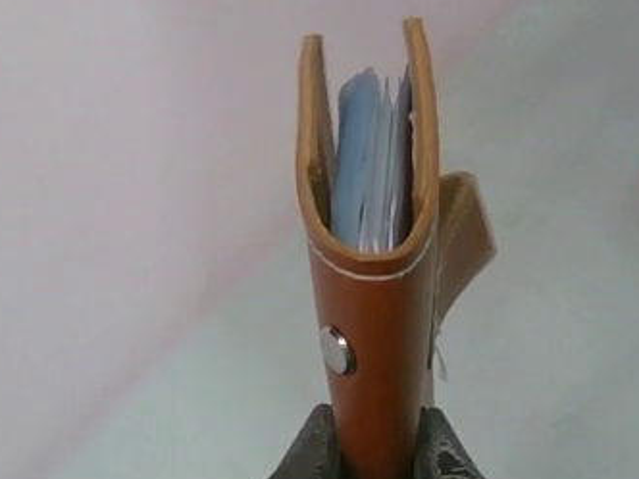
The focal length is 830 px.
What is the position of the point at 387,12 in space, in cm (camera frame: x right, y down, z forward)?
(6.2, -19.7, 74.7)

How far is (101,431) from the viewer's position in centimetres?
76.0

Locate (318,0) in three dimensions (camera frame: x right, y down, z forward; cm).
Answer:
(0.1, -20.1, 72.9)

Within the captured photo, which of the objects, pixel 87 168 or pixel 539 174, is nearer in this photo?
pixel 539 174

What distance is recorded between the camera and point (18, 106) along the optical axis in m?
0.69

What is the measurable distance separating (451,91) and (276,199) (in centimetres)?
18.2

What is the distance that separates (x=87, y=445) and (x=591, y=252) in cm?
51.7

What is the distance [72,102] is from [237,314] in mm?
217

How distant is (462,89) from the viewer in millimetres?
718

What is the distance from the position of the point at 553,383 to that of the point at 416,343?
30.3cm

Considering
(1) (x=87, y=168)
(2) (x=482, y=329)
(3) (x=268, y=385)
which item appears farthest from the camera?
(1) (x=87, y=168)

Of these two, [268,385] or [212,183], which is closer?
[268,385]

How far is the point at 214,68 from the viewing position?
28.36 inches

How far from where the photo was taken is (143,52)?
701mm

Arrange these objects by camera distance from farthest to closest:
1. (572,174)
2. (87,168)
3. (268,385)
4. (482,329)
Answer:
1. (87,168)
2. (268,385)
3. (572,174)
4. (482,329)

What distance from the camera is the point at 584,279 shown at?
42.6 centimetres

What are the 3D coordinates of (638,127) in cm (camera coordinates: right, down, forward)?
(19.2, -6.7, 49.1)

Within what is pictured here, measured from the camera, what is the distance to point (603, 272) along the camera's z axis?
0.42 m

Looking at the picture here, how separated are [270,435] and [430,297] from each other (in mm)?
454

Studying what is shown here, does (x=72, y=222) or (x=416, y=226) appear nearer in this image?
(x=416, y=226)

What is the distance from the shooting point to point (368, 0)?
0.74 m

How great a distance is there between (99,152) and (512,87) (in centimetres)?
34.1

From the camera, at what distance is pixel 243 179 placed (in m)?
0.75
